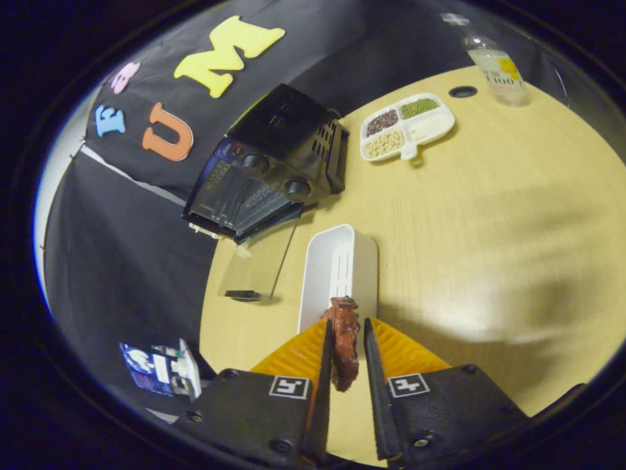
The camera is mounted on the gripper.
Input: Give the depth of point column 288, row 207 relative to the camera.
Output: Approx. 37.8 centimetres.
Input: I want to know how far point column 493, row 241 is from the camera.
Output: Approx. 13.3 centimetres.
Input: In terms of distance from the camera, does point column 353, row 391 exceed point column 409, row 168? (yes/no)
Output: No.
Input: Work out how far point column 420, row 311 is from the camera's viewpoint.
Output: Approx. 16.0 centimetres.
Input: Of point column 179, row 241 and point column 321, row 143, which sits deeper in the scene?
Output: Point column 179, row 241.
